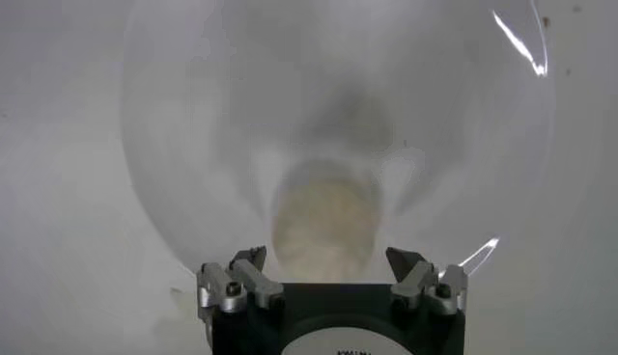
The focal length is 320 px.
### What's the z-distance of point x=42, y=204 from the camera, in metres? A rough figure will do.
0.24 m.

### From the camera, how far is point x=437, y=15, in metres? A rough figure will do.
0.24 m.

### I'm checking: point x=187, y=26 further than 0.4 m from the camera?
Nope.

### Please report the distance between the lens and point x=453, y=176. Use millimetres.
263 mm.

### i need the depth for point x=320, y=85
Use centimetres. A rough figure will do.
24 cm.

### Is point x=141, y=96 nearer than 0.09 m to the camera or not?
Nope.

